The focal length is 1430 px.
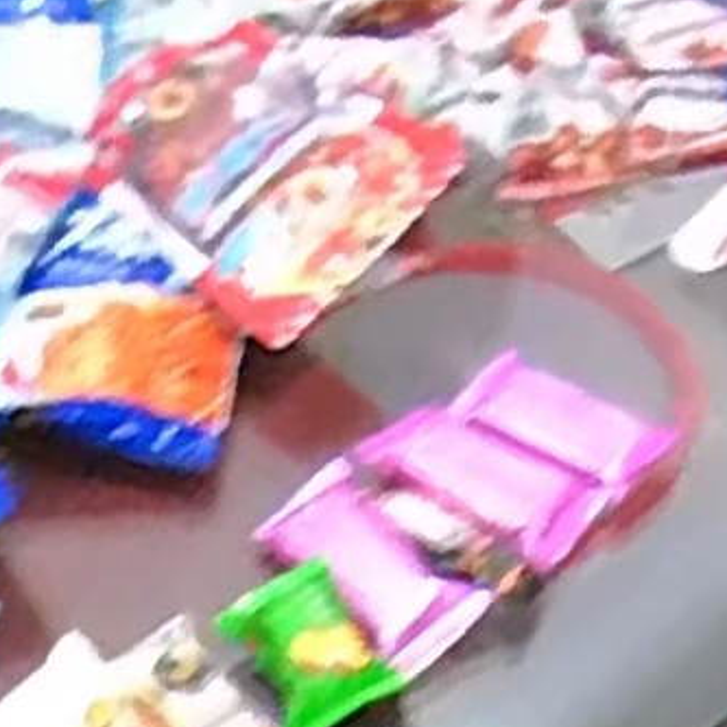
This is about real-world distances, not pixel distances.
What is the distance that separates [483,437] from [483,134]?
0.191m

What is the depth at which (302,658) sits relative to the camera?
19.96 inches

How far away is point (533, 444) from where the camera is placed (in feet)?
1.922

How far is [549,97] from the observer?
0.731 m

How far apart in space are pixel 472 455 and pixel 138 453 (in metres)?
0.137

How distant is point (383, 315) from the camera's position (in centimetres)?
84.6

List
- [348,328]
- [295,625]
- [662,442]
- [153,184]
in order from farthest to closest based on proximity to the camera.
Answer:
[348,328] → [153,184] → [662,442] → [295,625]

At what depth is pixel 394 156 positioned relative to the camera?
0.653 m

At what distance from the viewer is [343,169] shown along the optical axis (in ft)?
2.130

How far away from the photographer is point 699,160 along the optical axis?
0.686 metres

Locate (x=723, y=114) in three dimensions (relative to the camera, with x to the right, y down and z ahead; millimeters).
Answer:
(181, -125, 703)

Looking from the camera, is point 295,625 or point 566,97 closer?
point 295,625

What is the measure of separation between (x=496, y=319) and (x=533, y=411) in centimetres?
24.4

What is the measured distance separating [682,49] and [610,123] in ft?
0.236

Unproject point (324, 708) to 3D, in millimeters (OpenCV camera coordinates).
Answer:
(-13, 119, 509)

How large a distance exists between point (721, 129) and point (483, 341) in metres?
0.210

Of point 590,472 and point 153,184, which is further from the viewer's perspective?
point 153,184

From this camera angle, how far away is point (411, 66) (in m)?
0.734

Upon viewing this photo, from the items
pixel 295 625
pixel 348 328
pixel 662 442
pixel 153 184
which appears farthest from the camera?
pixel 348 328

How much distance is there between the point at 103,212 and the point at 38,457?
12.9 centimetres

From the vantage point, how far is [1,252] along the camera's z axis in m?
0.633

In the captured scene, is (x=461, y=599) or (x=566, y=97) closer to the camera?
(x=461, y=599)

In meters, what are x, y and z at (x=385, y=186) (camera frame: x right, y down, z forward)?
(0.010, -0.080, 0.641)
